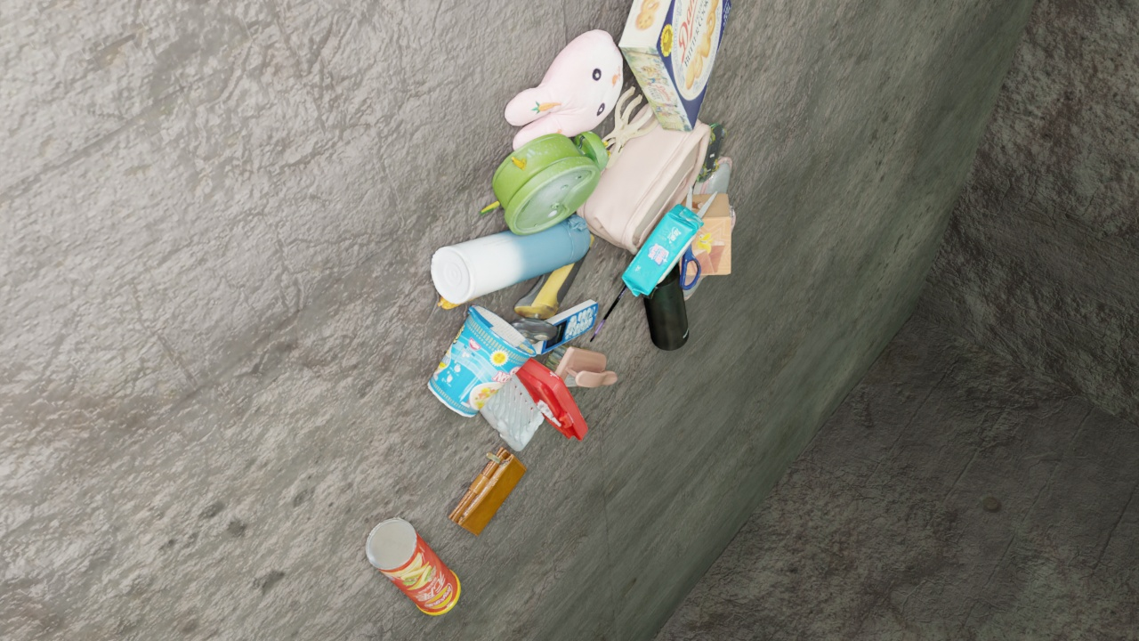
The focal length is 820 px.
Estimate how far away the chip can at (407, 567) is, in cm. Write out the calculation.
Opposite edges: (374, 527), (453, 606)
True size across the view ≈ 15.7 cm
Size in the image = √((453 - 374)² + (606 - 527)²) = 112 px
Distance = focal length × true size / size in the image = 820 × 15.7 / 112 = 114.9 cm
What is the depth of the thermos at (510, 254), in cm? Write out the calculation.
Opposite edges: (432, 280), (590, 239)
True size across the view ≈ 19.1 cm
Size in the image = √((590 - 432)² + (280 - 239)²) = 163 px
Distance = focal length × true size / size in the image = 820 × 19.1 / 163 = 96.1 cm
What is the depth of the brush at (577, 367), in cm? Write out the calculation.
Opposite edges: (550, 368), (614, 371)
True size across the view ≈ 9.6 cm
Size in the image = √((614 - 550)² + (371 - 368)²) = 64 px
Distance = focal length × true size / size in the image = 820 × 9.6 / 64 = 123.0 cm
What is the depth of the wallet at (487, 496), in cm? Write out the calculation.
Opposite edges: (512, 453), (462, 528)
True size across the view ≈ 13.5 cm
Size in the image = √((512 - 462)² + (528 - 453)²) = 90 px
Distance = focal length × true size / size in the image = 820 × 13.5 / 90 = 123.0 cm
